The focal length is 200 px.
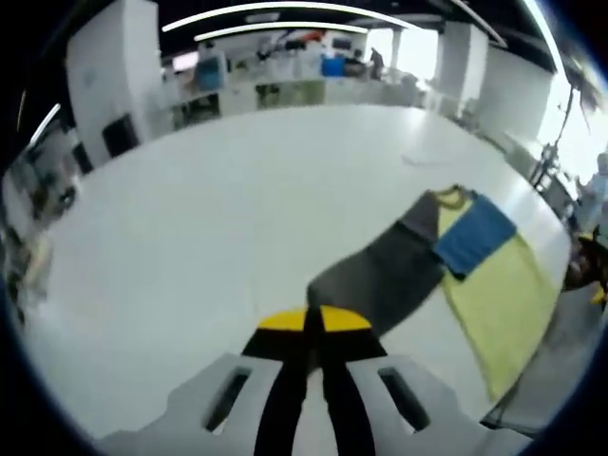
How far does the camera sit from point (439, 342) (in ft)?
0.652

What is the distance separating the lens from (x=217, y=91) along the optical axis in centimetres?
156.5

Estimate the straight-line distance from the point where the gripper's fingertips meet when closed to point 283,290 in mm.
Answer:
148

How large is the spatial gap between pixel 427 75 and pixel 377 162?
4.880m

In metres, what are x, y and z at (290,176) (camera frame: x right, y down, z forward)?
(-0.047, -0.103, 0.439)

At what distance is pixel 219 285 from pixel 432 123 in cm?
111.7

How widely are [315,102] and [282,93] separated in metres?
2.125

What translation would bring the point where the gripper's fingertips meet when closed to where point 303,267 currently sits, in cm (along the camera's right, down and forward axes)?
(-0.9, 1.4, 16.3)

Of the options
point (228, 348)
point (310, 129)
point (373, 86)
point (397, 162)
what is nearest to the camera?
point (228, 348)

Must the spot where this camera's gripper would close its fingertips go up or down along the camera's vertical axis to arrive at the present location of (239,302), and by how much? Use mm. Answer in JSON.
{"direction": "down", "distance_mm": 57}

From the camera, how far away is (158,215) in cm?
35.6

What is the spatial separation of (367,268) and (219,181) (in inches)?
14.36

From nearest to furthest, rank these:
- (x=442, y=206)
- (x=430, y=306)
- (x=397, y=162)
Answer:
1. (x=430, y=306)
2. (x=442, y=206)
3. (x=397, y=162)

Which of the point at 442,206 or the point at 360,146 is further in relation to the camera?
the point at 360,146

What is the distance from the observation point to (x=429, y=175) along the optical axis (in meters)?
0.467

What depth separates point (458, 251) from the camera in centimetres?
29.2

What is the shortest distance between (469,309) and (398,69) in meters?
2.707

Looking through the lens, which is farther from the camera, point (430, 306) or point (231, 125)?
point (231, 125)

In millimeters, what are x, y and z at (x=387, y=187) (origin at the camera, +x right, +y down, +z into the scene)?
(166, -78, 419)

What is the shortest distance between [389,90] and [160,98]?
2.773 metres

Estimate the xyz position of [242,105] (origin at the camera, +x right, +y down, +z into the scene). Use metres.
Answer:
(-0.727, -1.237, 1.796)

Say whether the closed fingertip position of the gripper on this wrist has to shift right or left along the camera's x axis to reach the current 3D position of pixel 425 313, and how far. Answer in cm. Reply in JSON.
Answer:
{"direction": "right", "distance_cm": 16.2}

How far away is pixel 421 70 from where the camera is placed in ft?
10.573

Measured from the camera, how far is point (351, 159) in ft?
1.628

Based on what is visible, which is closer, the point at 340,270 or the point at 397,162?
the point at 340,270

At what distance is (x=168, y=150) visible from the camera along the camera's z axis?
1.913 ft

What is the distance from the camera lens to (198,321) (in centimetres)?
22.1
